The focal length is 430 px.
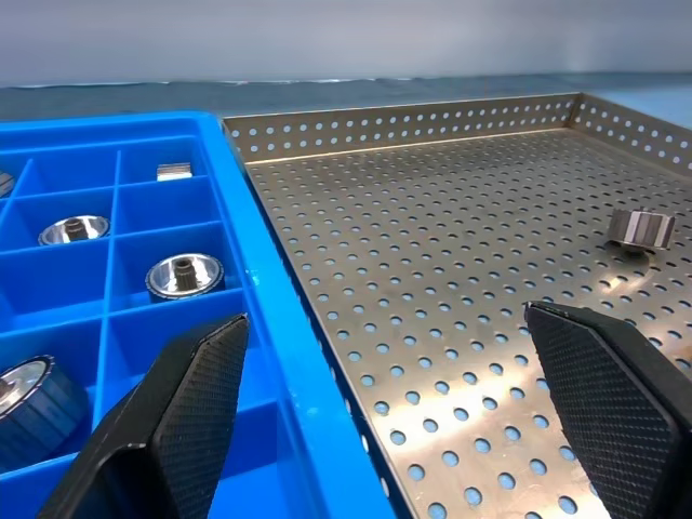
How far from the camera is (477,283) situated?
0.261 m

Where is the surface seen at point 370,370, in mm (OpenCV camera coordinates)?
(11, 51, 204)

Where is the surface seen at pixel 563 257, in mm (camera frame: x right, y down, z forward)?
(148, -4, 291)

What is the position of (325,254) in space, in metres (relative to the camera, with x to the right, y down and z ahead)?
(-0.013, -0.005, 0.273)

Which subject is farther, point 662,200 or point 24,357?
point 662,200

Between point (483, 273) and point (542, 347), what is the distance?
0.582ft

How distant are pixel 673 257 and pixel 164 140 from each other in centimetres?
36.0

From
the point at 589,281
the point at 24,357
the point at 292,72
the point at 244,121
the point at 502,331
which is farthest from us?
the point at 292,72

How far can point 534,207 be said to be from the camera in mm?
343

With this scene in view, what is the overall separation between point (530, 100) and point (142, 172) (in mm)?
406

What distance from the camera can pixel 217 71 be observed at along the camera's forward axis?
0.556m

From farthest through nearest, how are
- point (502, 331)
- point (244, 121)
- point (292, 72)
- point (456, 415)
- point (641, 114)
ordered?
point (292, 72) → point (641, 114) → point (244, 121) → point (502, 331) → point (456, 415)

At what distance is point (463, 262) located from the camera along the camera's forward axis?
0.277 m

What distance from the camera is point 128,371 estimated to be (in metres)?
0.170

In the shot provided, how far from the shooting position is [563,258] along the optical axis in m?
0.289

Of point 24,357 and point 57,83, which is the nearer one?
point 24,357

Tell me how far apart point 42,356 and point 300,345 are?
9.9cm

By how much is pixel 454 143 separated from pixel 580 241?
7.15 inches

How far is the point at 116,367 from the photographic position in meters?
0.154

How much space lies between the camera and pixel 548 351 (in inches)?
3.77

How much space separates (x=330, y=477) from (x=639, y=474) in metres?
0.062

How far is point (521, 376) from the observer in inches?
8.17

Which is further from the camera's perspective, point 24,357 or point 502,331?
point 502,331
